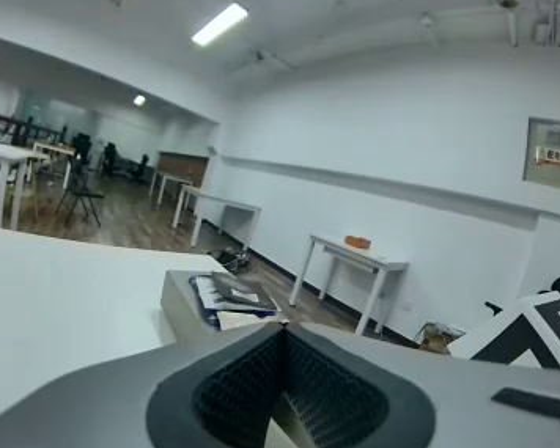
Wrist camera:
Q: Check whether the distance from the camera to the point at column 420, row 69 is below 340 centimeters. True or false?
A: true
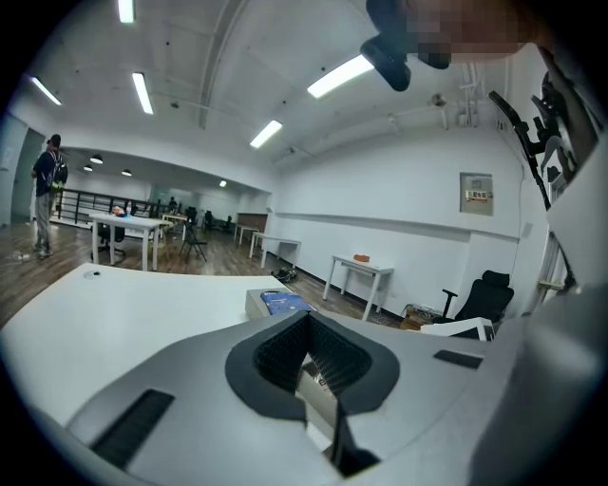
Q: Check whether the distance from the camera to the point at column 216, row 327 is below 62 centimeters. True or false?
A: true
